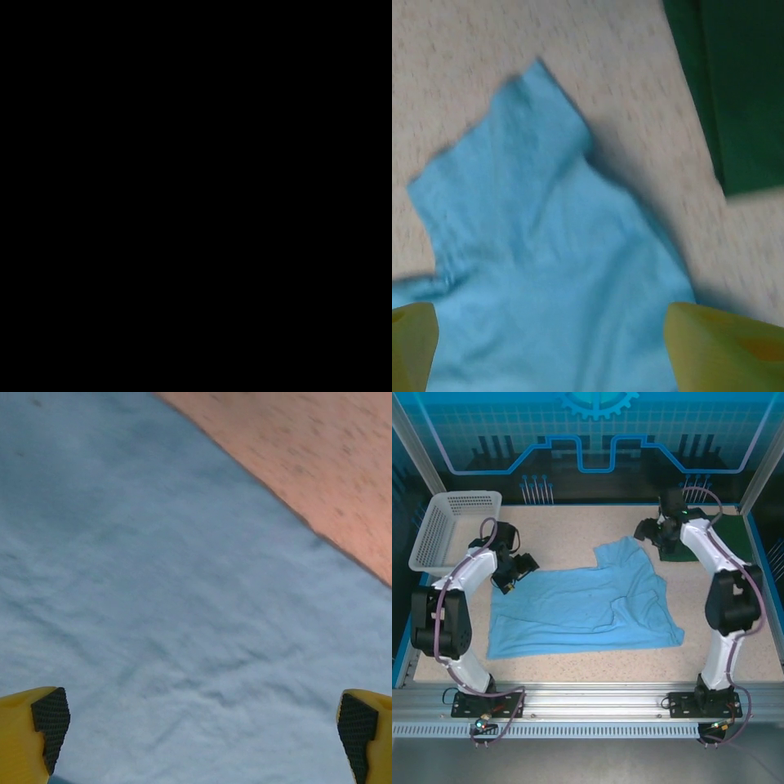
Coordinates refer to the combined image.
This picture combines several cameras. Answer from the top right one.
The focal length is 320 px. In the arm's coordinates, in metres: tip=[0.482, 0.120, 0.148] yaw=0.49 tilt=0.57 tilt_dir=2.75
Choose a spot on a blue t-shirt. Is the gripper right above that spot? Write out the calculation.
Blue t-shirt: at (552, 269)
Where the gripper would land: (622, 245)
Gap right in the image ≈ -0.052 m
Gap up in the image ≈ -0.021 m
Image right, in the arm's axes = (cos(yaw), sin(yaw)) = (cos(0.49), sin(0.49)) = (0.882, 0.471)
Image up, in the arm's axes = (-sin(yaw), cos(yaw)) = (-0.471, 0.882)
Move = gap right × image right + gap up × image up = -0.052 × (0.882, 0.471) + (-0.021) × (-0.471, 0.882) = (-0.036, -0.043) m
Goal = tip + move = (0.482, 0.120) + (-0.036, -0.043) = (0.446, 0.077) m
Distance to move = √((-0.036)² + (-0.043)²) = 0.056 m
Lined up (within 0.02 m)? 0.056 ≥ 0.02, so no
